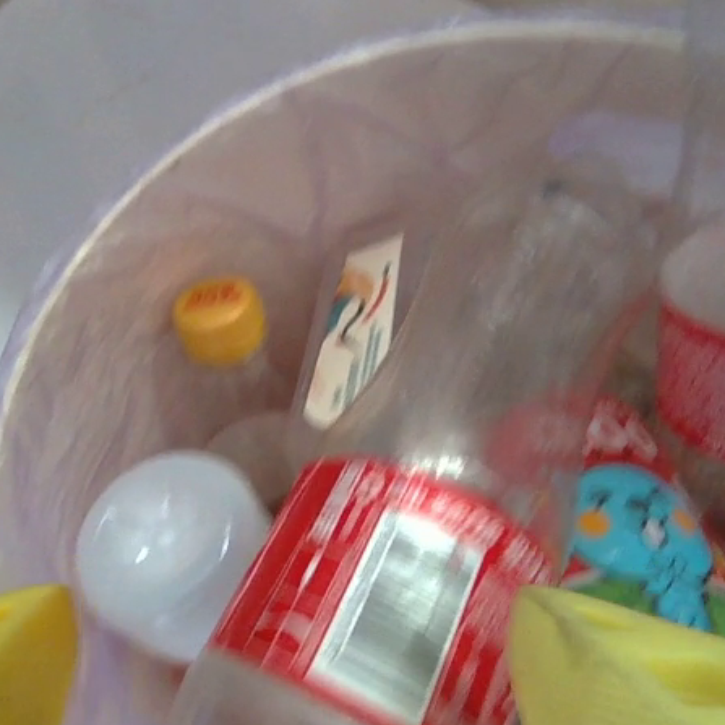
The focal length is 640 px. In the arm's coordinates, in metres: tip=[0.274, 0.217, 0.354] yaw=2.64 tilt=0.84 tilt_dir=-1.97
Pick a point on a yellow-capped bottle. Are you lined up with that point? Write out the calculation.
Yellow-capped bottle: at (219, 320)
Spot straight below the gripper: (348, 628)
Offset right in the image ~ -0.033 m
Offset up in the image ~ 0.092 m
Image right, in the arm's axes = (cos(yaw), sin(yaw)) = (cos(2.64), sin(2.64)) = (-0.877, 0.481)
Image up, in the arm's axes = (-sin(yaw), cos(yaw)) = (-0.481, -0.877)
Move = offset right * image right + offset up * image up = -0.033 * (-0.877, 0.481) + 0.092 * (-0.481, -0.877) = (-0.015, -0.097) m
Goal = tip + move = (0.274, 0.217) + (-0.015, -0.097) = (0.259, 0.120) m
Distance to move = sqrt((-0.015)**2 + (-0.097)**2) = 0.098 m
Lined up (within 0.02 m)? 0.098 >= 0.02, so no
